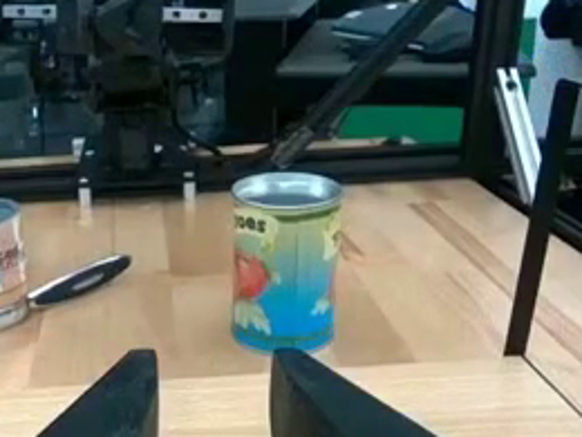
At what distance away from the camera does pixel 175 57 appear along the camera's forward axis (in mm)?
595

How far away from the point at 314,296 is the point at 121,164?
366 mm

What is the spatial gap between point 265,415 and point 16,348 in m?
0.201

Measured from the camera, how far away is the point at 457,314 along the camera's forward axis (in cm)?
51.6

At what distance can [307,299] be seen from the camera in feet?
1.454

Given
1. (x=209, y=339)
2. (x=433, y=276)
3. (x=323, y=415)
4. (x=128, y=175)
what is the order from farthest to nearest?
(x=128, y=175)
(x=433, y=276)
(x=209, y=339)
(x=323, y=415)

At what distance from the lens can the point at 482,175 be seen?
832 millimetres

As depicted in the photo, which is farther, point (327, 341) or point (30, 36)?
point (30, 36)

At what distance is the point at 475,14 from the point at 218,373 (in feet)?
1.716

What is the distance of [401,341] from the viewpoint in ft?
1.552

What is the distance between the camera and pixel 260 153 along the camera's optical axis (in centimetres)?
79.7

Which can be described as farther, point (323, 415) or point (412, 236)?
point (412, 236)

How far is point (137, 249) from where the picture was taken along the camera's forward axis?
62.2 centimetres

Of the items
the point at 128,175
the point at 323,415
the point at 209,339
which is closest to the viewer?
the point at 323,415

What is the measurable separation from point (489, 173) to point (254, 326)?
1.499ft

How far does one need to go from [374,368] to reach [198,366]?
10.3 cm

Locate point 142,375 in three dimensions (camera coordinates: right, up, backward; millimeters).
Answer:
(-19, -20, -92)

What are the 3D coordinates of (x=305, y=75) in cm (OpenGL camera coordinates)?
(1.5, 20.2, -106.2)

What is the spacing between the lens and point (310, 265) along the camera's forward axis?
43.5cm

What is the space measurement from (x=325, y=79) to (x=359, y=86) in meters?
0.303

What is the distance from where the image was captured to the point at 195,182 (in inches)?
29.84

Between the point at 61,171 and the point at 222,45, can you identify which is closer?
the point at 222,45

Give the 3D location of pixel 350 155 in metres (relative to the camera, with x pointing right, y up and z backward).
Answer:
(0.061, 0.069, -0.845)
